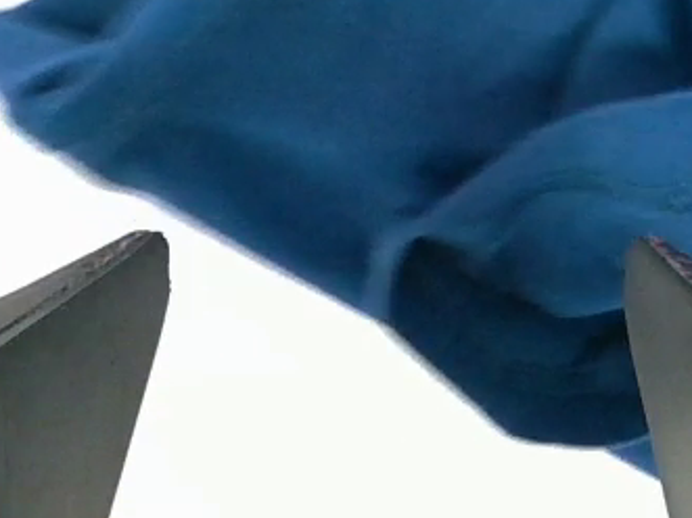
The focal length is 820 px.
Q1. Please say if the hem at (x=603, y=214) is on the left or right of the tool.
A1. right

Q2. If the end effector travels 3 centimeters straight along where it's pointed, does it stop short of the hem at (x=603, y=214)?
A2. No.

